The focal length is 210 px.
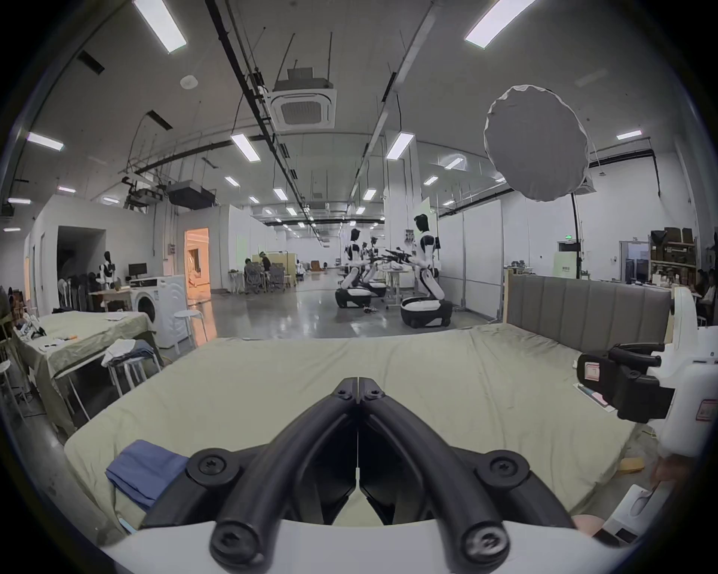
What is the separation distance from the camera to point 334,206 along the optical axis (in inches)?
355.14

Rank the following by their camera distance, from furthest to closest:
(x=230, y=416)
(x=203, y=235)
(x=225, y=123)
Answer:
1. (x=203, y=235)
2. (x=225, y=123)
3. (x=230, y=416)

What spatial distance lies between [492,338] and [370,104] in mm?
6249

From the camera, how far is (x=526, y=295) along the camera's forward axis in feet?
3.53

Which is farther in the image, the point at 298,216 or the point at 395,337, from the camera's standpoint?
the point at 298,216

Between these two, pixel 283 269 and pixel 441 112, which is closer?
pixel 441 112

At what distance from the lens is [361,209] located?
27.844 feet

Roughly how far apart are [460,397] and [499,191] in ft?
34.18

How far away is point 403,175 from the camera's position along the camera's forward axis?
20.143 feet

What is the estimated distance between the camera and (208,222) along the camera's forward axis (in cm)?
613.8

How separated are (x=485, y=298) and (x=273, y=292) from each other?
240.64 inches

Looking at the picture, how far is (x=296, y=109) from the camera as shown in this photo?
2.38 metres

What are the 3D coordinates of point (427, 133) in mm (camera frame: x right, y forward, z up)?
(2285, 5692, 5189)

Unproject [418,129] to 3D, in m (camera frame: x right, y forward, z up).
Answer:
(1.913, 5.473, 5.166)

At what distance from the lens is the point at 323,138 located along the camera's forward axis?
6.21 m

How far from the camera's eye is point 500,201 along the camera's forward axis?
2.43 m

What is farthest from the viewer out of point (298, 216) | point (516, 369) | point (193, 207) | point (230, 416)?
point (298, 216)

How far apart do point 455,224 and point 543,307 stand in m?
3.20

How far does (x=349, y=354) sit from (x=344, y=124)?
22.929 feet

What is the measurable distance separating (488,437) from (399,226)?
21.240 feet

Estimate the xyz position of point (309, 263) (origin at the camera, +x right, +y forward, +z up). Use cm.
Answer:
(-197.6, 816.7, 95.7)

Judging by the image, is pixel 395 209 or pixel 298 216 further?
pixel 298 216

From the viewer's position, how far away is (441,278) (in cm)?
447.4
